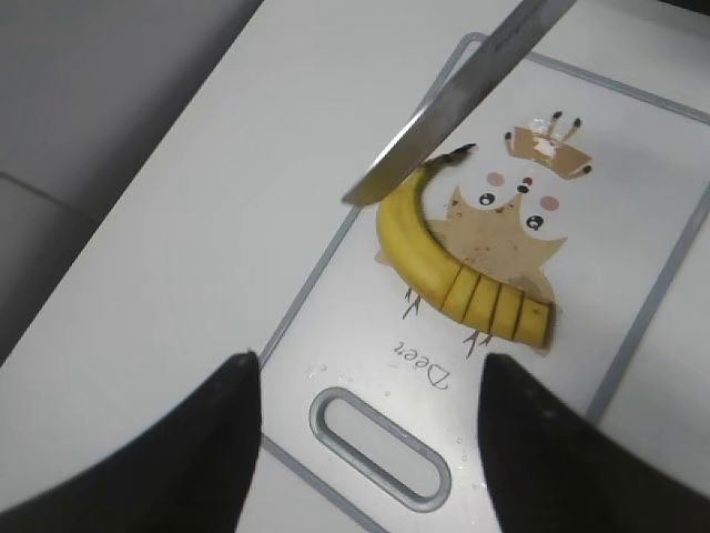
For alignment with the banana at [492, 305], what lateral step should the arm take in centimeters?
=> right 8.4 centimetres
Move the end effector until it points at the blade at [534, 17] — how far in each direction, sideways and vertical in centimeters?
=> right 4.1 centimetres and up 7.9 centimetres
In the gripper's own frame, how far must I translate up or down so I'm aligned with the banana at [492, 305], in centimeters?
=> down 8.8 centimetres
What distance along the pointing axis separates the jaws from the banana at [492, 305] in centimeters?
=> 22.3 centimetres
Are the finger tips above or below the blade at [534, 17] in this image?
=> below
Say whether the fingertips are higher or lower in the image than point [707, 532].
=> higher
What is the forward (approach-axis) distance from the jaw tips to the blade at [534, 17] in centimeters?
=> 4.6 centimetres
